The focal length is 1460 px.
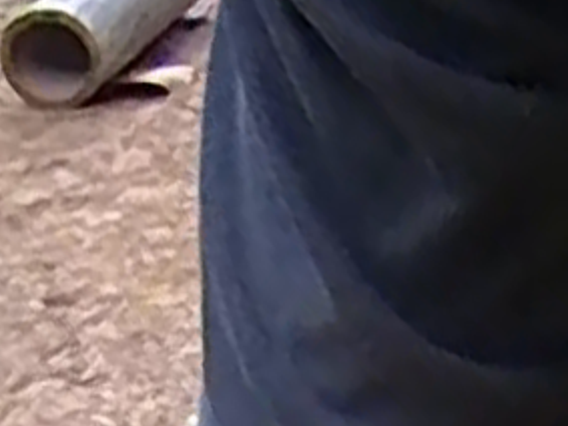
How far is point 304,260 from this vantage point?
27.3cm

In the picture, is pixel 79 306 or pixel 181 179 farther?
pixel 181 179

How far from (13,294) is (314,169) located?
2.282 ft

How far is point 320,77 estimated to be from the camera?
26.7 cm

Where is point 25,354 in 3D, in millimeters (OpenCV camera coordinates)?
(-156, 85, 870)

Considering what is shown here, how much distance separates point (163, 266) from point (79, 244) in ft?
0.223

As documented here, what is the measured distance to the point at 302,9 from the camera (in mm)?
265

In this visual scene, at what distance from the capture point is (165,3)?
1356 mm

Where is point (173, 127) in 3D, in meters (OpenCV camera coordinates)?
(-0.091, -0.070, 1.200)

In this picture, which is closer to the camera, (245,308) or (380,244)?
(380,244)

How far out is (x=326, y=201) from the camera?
0.268 metres

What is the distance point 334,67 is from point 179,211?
79.1 cm

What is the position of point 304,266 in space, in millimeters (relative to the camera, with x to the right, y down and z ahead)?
(4, 10, 275)

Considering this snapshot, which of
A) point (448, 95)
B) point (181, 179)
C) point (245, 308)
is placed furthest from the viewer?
point (181, 179)

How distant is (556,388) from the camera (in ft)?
0.898

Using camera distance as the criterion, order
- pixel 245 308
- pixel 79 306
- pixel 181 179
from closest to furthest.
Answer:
pixel 245 308, pixel 79 306, pixel 181 179

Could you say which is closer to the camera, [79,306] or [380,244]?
[380,244]

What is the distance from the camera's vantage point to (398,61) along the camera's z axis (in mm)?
257

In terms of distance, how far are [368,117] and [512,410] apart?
0.200 ft

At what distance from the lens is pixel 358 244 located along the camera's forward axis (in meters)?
0.266

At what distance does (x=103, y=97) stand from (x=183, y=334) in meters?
0.397

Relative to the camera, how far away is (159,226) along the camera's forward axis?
1023 mm

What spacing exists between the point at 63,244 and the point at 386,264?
2.484ft
